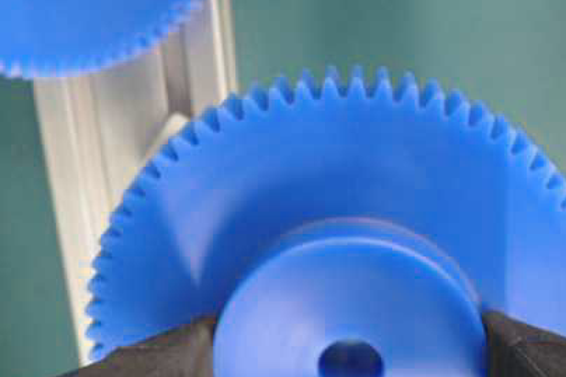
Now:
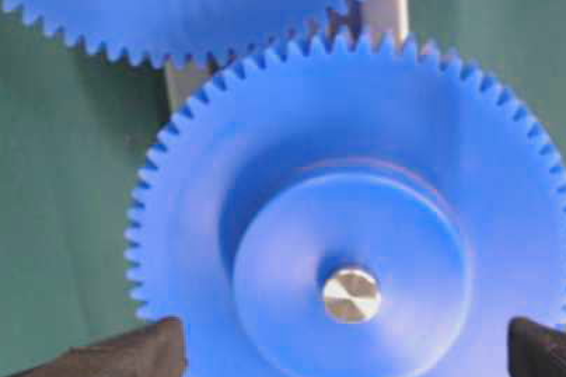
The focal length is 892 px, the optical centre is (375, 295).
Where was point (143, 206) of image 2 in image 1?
moved
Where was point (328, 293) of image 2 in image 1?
moved
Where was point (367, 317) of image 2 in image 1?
moved
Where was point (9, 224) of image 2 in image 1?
out of view
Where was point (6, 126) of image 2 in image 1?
out of view
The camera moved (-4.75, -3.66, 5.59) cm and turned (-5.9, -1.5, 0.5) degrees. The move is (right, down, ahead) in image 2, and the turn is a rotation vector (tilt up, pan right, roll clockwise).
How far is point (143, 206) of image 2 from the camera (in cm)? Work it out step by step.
Match in image 1: it moved, so can't triangulate
Depth: about 19.5 cm
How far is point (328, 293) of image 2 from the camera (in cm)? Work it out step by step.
Match in image 1: it moved, so can't triangulate
Depth: about 18.3 cm
